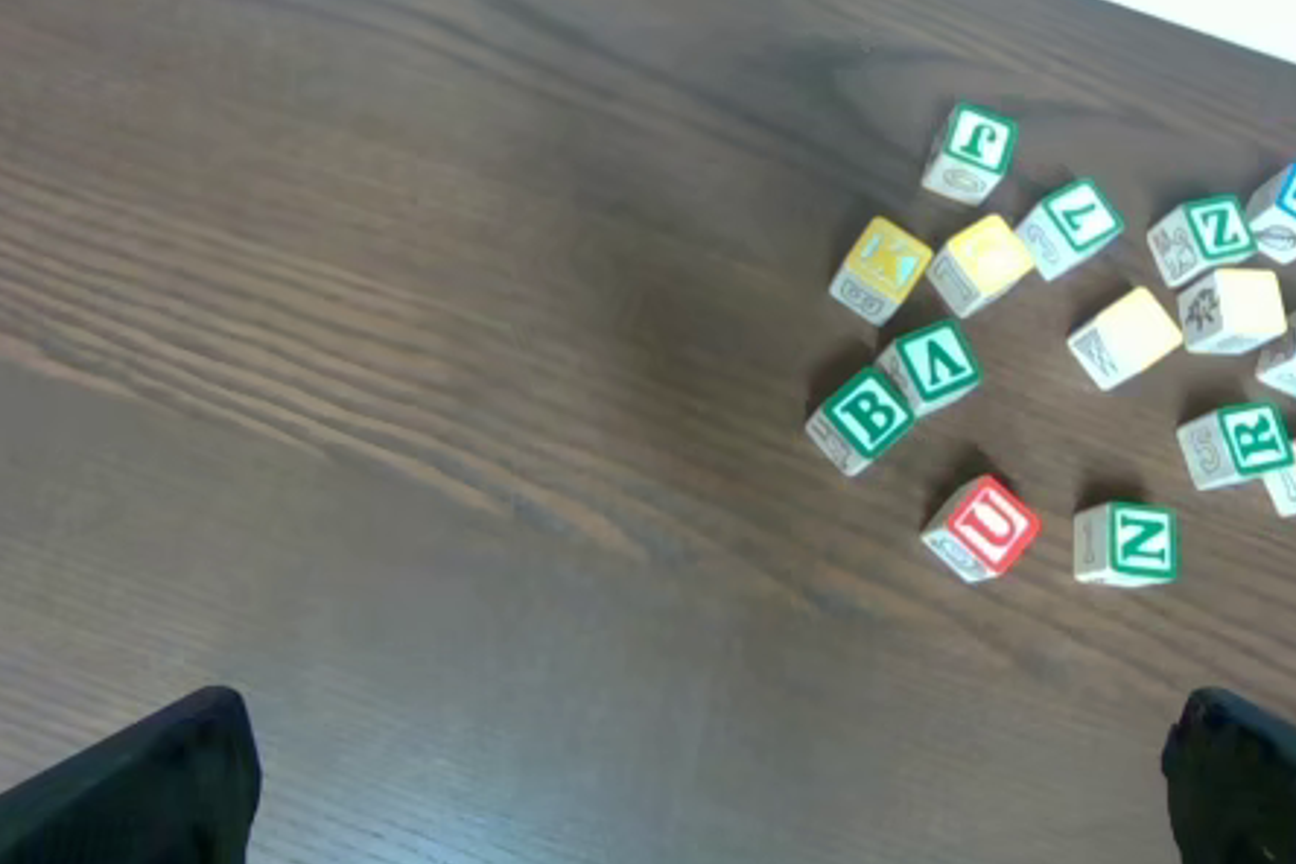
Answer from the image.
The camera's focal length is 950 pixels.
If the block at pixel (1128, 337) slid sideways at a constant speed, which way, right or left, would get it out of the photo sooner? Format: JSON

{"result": "right"}

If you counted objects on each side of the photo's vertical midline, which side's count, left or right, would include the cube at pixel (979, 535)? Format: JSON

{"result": "right"}

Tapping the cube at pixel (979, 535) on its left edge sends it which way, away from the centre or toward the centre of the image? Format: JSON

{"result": "away from the centre"}

